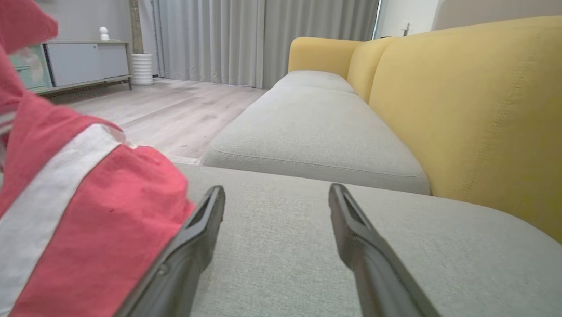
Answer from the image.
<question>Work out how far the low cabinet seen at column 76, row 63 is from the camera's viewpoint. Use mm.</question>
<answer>approx. 2104 mm</answer>
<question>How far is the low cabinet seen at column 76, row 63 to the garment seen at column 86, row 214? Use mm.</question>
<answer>approx. 2622 mm</answer>
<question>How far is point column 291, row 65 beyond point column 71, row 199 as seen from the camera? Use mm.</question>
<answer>approx. 2629 mm</answer>
